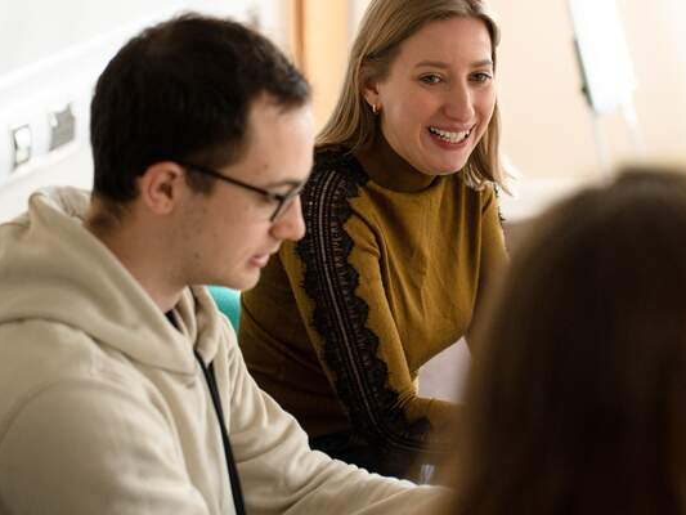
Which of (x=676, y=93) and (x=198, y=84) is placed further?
(x=676, y=93)

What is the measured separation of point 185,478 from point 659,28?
4.14 meters

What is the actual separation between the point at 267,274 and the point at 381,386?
10.5 inches

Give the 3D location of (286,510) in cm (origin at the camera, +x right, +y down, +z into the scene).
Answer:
(-7, 31, 169)

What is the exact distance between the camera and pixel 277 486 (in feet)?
5.55

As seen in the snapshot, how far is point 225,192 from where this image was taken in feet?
4.81

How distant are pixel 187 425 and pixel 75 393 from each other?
197mm

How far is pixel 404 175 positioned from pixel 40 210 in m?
0.90

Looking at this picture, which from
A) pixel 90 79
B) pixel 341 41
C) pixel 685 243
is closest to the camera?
pixel 685 243

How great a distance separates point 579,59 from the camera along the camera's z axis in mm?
4013

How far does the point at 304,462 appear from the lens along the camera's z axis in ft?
5.68

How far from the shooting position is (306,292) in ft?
6.71

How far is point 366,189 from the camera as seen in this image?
2155 millimetres

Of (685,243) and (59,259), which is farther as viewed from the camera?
(59,259)

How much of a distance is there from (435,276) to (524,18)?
317 centimetres

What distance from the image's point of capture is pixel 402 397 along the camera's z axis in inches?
80.5

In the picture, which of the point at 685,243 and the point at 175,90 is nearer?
the point at 685,243

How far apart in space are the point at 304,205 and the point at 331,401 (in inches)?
12.7

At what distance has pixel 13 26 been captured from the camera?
269cm

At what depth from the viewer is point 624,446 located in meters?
0.84

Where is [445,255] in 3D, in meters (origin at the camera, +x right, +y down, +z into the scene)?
(0.17, 0.00, 2.29)

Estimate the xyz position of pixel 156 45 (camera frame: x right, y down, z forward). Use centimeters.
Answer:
(-20, -22, 144)

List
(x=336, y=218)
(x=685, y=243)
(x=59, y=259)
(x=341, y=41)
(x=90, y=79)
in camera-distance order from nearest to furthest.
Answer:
(x=685, y=243)
(x=59, y=259)
(x=336, y=218)
(x=90, y=79)
(x=341, y=41)
